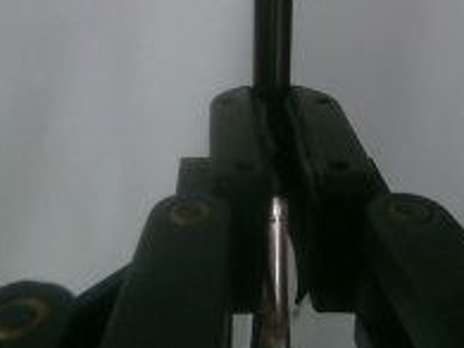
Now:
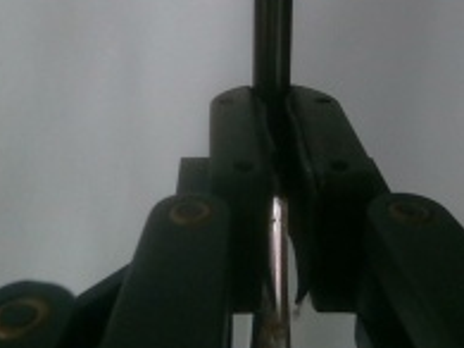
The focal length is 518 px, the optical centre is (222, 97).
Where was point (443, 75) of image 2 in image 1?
[455, 81]
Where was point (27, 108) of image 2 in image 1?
[63, 86]
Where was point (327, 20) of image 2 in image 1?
[348, 22]
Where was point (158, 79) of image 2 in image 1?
[188, 68]
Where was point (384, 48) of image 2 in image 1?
[400, 53]
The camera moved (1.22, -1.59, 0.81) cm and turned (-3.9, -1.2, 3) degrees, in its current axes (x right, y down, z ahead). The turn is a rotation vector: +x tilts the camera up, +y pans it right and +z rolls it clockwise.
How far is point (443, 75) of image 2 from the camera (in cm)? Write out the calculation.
Same point in image 1: (455, 81)
Lens distortion: small
Corrected for the turn = (455, 81) rotated by (3.9, 1.2, -3) degrees = (467, 33)
Disparity in y = 33 − 75 = -42 px
Pixels from centre = 33 − 97 = -64 px
Depth = (focal length × move down − pixels from centre × move ahead) / disparity = (518 × (-1.59) − (-64) × 0.81) / (-42) = (-823.62 − (-51.84)) / (-42) = -771.78 / (-42) = 18.4 cm
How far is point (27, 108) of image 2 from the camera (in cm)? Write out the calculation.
Same point in image 1: (63, 86)
Lens distortion: small
Corrected for the turn = (63, 86) rotated by (3.9, 1.2, -3) degrees = (73, 59)
Disparity in y = 59 − 108 = -49 px
Pixels from centre = 59 − 97 = -38 px
Depth = (focal length × move down − pixels from centre × move ahead) / disparity = (518 × (-1.59) − (-38) × 0.81) / (-49) = (-823.62 − (-30.78)) / (-49) = -792.84 / (-49) = 16.2 cm
